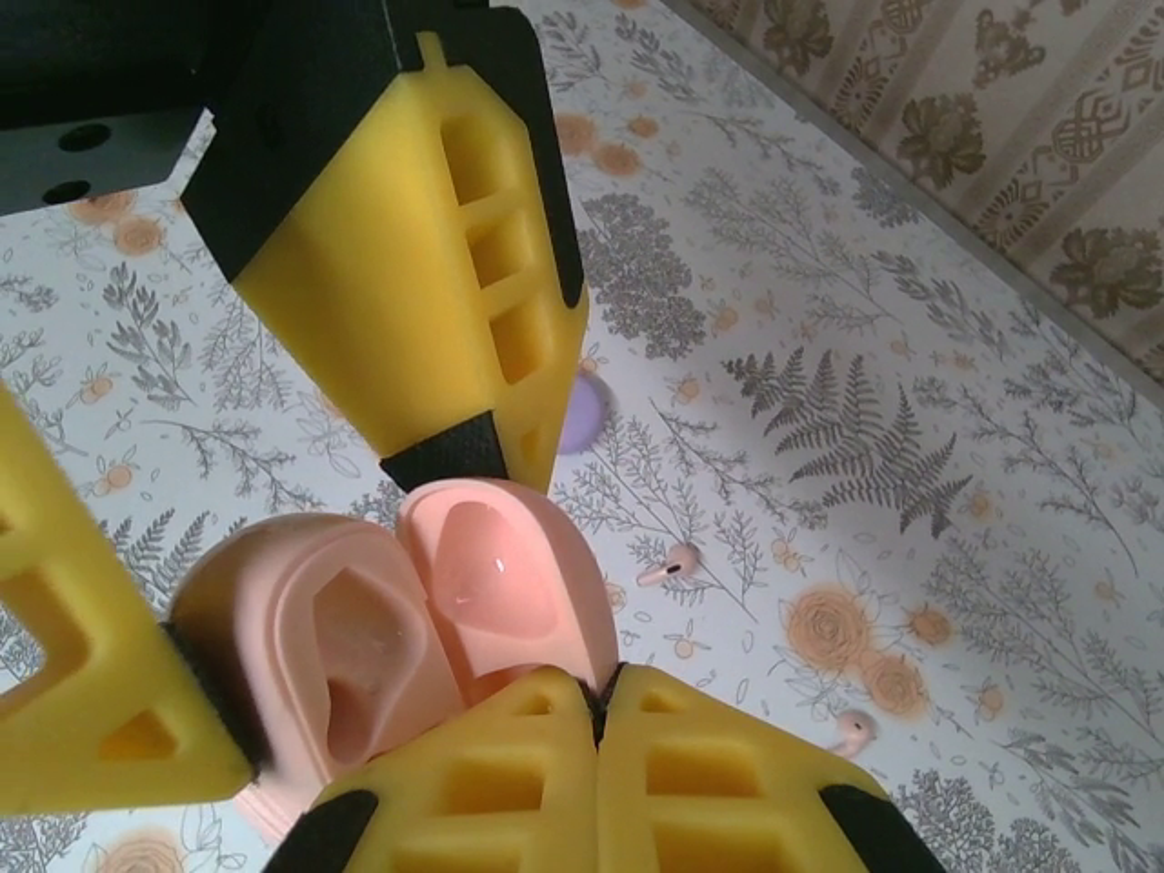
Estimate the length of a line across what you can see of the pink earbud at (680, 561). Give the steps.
Actual span ≈ 2.9 cm
Edge pixels: (653, 584), (695, 549)
Span in the image = √((695 − 653)² + (584 − 549)²) = 55 px
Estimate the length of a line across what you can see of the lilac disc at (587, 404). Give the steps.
Actual span ≈ 4.1 cm
Edge pixels: (577, 451), (593, 380)
Span in the image = √((593 − 577)² + (451 − 380)²) = 73 px
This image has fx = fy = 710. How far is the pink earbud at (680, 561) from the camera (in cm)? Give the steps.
Depth = focal length × actual span ÷ span in the image = 710 × 2.9 ÷ 55 = 37.4 cm
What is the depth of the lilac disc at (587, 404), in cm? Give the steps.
Depth = focal length × actual span ÷ span in the image = 710 × 4.1 ÷ 73 = 39.9 cm
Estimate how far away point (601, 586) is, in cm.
8.8
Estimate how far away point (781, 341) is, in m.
0.442
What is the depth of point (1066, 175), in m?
0.447
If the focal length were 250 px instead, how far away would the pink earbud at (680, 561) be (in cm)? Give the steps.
Depth = focal length × actual span ÷ span in the image = 250 × 2.9 ÷ 55 = 13.2 cm
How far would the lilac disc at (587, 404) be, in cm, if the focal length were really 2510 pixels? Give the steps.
Depth = focal length × actual span ÷ span in the image = 2510 × 4.1 ÷ 73 = 141.0 cm
